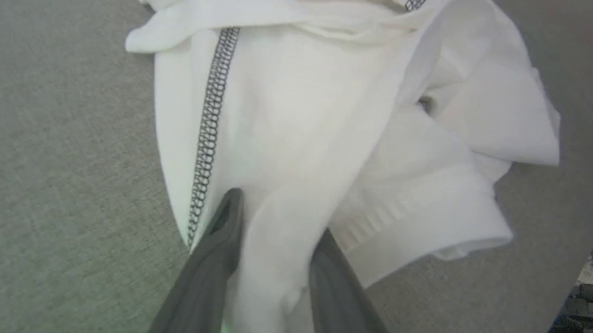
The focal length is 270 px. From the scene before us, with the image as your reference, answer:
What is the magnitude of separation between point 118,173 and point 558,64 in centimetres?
33.0

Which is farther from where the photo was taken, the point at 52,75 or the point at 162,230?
the point at 52,75

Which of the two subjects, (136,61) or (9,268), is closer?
(9,268)

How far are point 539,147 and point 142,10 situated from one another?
0.26 meters

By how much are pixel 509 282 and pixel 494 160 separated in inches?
2.49

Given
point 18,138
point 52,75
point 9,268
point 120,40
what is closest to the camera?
point 9,268

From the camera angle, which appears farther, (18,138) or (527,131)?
(527,131)

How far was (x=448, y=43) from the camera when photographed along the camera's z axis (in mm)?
145

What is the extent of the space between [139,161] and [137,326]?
0.217ft

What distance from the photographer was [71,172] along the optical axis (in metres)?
0.11

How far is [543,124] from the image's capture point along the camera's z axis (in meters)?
0.15

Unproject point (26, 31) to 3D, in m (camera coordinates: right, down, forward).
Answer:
(-0.175, -0.088, 0.150)

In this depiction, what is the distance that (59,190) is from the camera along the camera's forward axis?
4.10 inches

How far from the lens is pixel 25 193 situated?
101mm

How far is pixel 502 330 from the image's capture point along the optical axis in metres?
0.12

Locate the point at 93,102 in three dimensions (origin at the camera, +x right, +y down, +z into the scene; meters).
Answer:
(-0.103, -0.032, 0.126)

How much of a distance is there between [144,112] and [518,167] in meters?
0.21

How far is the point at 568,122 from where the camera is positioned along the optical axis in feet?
0.63

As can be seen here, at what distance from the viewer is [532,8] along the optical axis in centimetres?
26.5

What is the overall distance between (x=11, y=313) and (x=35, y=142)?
0.07m

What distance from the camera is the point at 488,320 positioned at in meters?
0.12

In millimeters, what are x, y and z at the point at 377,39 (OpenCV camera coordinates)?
(39, -62, 130)

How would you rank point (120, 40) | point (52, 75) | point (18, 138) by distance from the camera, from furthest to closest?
point (120, 40) → point (52, 75) → point (18, 138)
